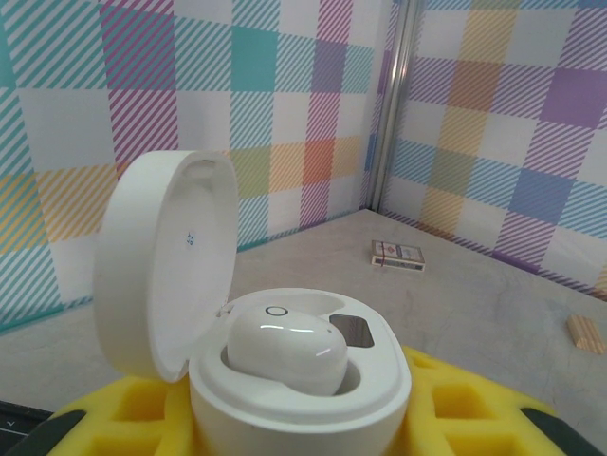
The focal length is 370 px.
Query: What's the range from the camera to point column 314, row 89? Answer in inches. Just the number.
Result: 26.6
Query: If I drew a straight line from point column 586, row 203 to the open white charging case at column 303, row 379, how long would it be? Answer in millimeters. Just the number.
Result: 783
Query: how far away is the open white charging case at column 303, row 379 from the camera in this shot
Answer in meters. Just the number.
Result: 0.056
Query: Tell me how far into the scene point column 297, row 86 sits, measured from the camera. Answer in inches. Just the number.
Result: 25.4
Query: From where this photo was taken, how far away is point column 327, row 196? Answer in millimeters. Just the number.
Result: 816
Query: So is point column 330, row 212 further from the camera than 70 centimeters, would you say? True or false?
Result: true
